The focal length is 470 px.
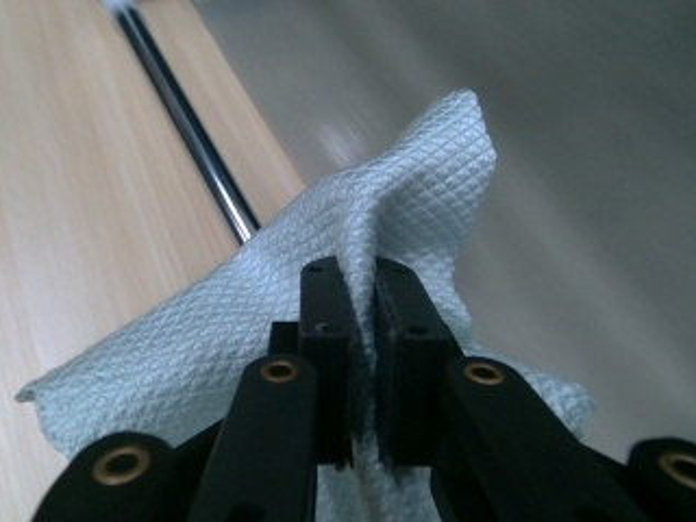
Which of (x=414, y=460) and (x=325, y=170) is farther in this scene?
(x=325, y=170)

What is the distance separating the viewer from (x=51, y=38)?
15.7 centimetres

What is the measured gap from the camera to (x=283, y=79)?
0.553 ft

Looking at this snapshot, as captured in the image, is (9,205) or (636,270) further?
(636,270)

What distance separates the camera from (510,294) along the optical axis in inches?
5.65

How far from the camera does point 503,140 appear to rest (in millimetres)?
175

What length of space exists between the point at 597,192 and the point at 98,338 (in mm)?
164

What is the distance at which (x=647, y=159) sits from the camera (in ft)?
0.603

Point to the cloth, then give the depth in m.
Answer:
[244,314], 0.095 m

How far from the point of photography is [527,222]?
158 mm

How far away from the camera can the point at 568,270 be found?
152mm

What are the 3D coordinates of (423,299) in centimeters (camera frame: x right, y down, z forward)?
(1.3, 0.7, 8.4)

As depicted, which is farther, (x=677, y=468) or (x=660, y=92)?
(x=660, y=92)

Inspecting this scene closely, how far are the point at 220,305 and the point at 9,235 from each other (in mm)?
72

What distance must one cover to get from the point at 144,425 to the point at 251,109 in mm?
112

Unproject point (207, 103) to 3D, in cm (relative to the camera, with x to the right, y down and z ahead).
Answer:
(-4.8, -5.4, 15.7)

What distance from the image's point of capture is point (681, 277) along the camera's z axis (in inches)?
6.27

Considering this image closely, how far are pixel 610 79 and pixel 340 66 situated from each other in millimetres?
114
